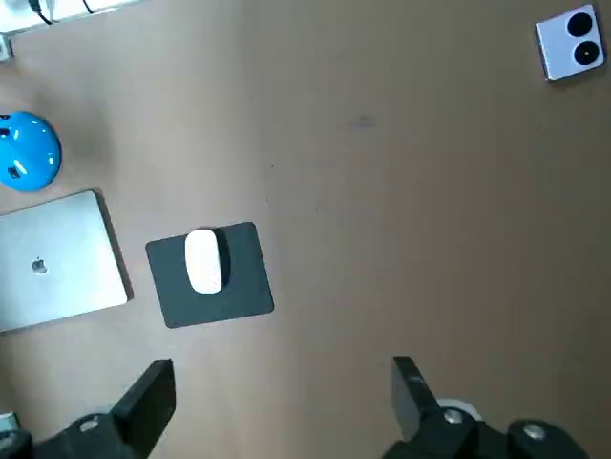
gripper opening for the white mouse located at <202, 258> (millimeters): 58
